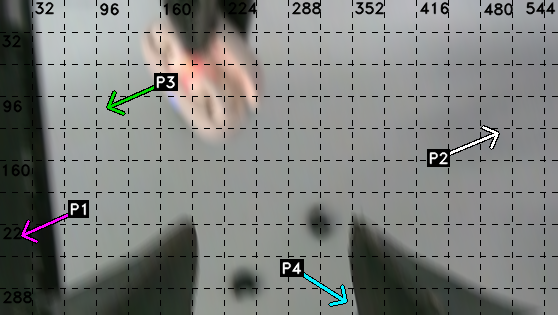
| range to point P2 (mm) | 515 |
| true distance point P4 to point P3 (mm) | 323 |
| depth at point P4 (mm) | 448 |
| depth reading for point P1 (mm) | 419 |
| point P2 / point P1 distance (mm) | 527 |
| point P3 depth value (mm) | 462 |
